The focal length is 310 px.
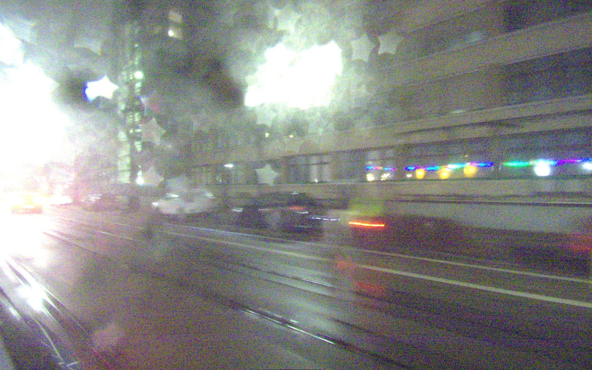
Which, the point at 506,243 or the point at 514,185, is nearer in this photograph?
the point at 506,243

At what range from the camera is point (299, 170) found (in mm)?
29149

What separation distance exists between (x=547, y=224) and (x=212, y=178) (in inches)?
1307

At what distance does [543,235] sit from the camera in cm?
991

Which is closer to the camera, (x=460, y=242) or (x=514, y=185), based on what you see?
(x=460, y=242)

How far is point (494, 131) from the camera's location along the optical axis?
725 inches

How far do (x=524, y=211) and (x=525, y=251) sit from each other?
335 cm

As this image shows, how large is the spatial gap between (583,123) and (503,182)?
14.9 feet

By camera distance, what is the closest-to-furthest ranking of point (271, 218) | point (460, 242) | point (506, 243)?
point (460, 242) < point (506, 243) < point (271, 218)

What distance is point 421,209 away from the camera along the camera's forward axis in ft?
41.3

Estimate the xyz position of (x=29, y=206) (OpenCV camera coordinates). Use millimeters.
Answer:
(-17699, 1493, 20785)

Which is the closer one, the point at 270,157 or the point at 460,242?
the point at 460,242

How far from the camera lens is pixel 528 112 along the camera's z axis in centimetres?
1742

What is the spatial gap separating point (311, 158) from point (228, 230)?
16828 mm

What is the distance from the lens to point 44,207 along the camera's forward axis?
21310 millimetres

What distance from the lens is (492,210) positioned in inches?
430

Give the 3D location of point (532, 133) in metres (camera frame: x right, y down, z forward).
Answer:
(13.71, -2.78, 17.46)

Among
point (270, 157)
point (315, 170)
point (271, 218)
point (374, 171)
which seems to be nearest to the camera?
point (271, 218)

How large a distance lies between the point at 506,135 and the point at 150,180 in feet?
119

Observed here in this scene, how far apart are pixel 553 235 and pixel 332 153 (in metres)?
17.5

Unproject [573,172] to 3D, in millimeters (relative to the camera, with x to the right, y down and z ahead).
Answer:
(15116, -602, 16488)

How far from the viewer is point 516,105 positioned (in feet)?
58.2

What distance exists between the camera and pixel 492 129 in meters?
18.6
